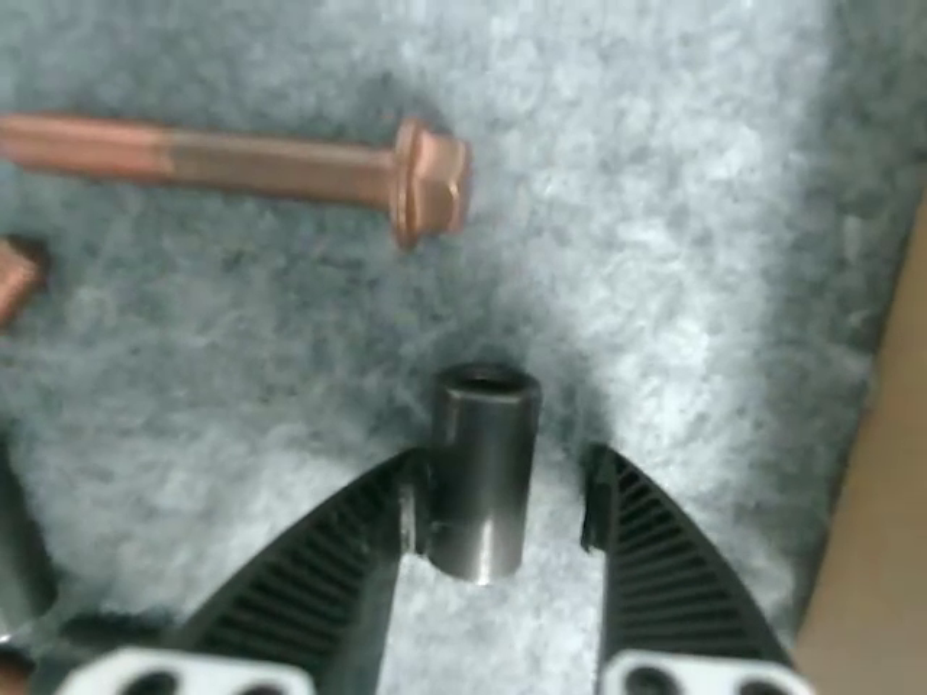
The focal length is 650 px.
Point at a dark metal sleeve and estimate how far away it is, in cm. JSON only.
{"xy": [487, 404], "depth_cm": 10.1}
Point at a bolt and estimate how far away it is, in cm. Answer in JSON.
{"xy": [416, 181], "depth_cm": 9.4}
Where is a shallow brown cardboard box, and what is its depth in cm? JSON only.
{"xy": [863, 633], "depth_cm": 10.5}
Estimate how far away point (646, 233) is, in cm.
10.8
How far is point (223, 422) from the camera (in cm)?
11.9
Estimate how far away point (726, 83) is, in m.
0.10
